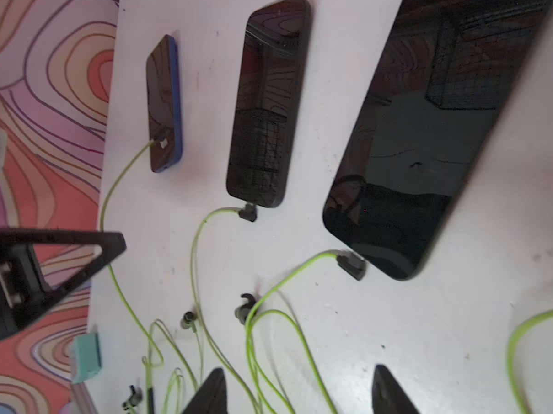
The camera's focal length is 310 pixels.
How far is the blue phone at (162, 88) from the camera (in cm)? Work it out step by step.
Physical size: about 15.6 cm
Opposite edges: (160, 40), (167, 167)
Size in the image = sqrt((167 - 160)^2 + (167 - 40)^2) = 127 px
Distance = focal length * physical size / size in the image = 310 * 15.6 / 127 = 38.1 cm
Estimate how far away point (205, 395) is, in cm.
7.5
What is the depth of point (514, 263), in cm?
14.0
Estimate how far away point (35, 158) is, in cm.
53.1
